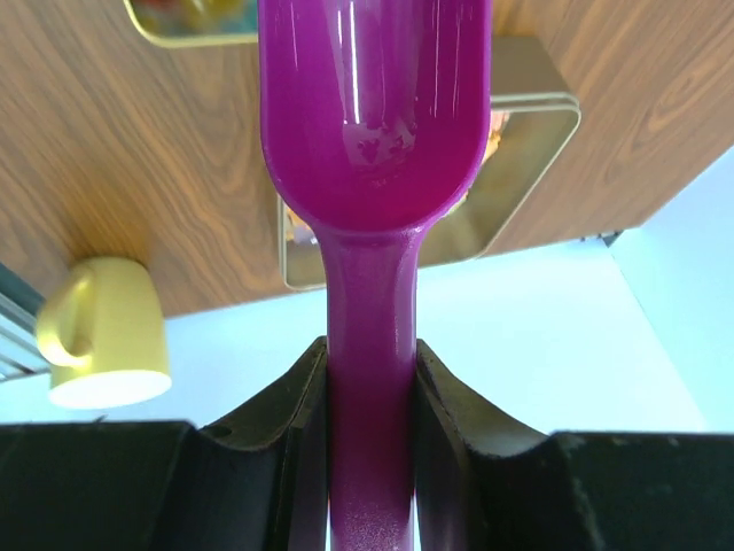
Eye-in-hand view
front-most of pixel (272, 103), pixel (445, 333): pixel (272, 103)
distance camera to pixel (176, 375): 510 millimeters
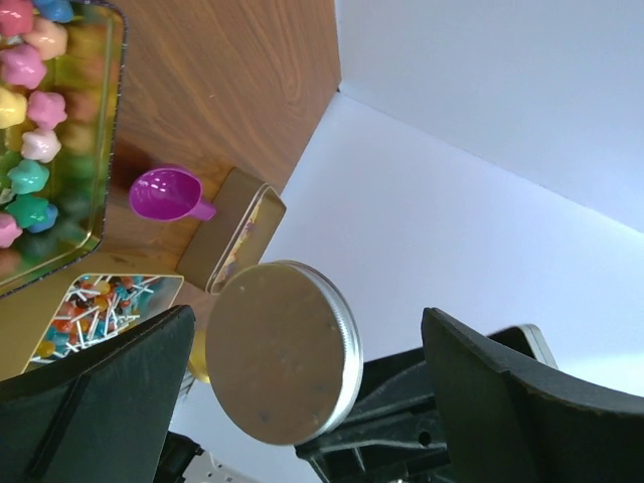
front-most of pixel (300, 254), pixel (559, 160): pixel (559, 160)
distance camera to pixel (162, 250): 498 millimeters
